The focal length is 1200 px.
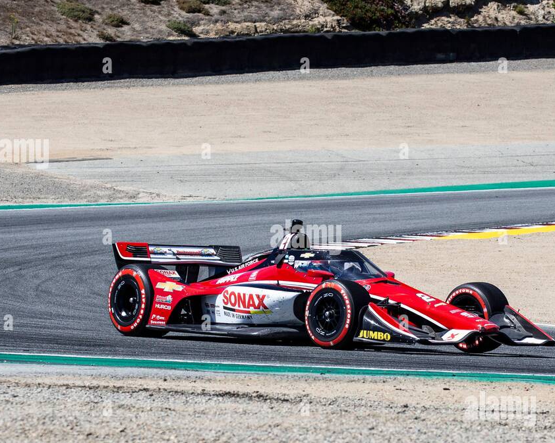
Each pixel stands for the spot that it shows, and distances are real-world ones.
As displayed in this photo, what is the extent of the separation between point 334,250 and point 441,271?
149 inches

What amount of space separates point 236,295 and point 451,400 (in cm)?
299

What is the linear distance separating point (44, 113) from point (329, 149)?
7.78 metres

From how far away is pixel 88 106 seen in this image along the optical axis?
31.2 meters

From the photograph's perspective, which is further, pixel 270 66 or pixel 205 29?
pixel 205 29

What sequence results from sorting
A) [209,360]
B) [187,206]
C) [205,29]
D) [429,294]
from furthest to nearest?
[205,29], [187,206], [429,294], [209,360]

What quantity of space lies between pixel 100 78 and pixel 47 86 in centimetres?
148

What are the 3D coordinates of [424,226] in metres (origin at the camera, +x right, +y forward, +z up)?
(2.20, 17.81, -0.07)

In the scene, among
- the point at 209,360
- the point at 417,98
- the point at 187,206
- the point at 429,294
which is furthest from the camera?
the point at 417,98

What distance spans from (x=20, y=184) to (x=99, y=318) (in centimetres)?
1055

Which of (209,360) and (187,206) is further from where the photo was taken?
(187,206)

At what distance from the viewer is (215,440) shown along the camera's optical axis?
6.97 metres

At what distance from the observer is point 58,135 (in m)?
28.0

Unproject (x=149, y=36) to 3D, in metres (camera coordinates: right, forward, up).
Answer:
(-4.57, 43.38, 6.63)

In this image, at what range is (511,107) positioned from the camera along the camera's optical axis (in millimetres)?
32442

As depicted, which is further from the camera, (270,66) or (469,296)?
(270,66)

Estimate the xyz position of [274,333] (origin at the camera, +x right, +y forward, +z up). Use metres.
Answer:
(-0.03, 10.65, -1.00)

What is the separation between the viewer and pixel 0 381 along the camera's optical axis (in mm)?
8894

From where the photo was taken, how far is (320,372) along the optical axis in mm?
9572

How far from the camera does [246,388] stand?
29.1 feet

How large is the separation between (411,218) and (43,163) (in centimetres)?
911

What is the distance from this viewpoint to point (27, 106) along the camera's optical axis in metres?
30.7

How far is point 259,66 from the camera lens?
34156mm
